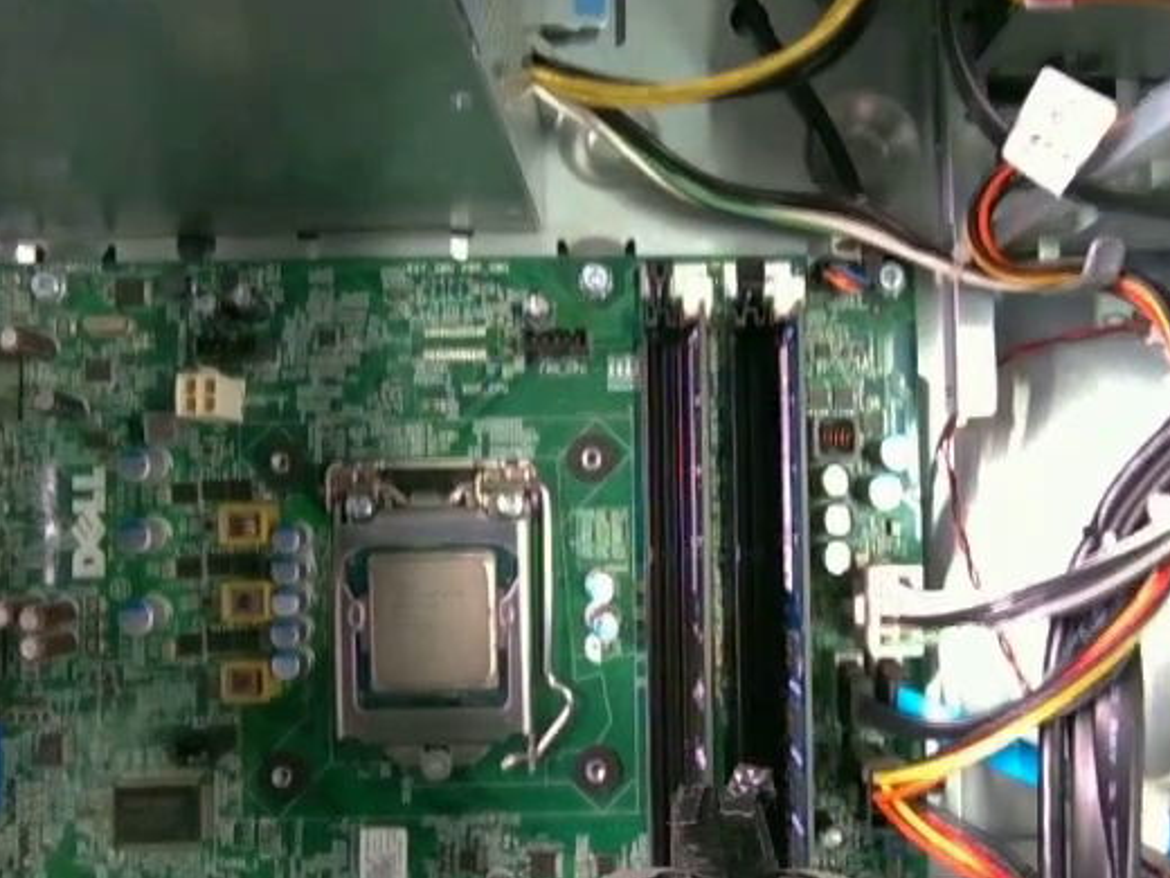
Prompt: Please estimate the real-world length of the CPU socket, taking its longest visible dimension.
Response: 68 mm

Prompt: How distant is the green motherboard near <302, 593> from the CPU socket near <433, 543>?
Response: 33 mm

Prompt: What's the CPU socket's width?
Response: 47 mm

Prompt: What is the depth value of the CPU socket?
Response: 211 mm

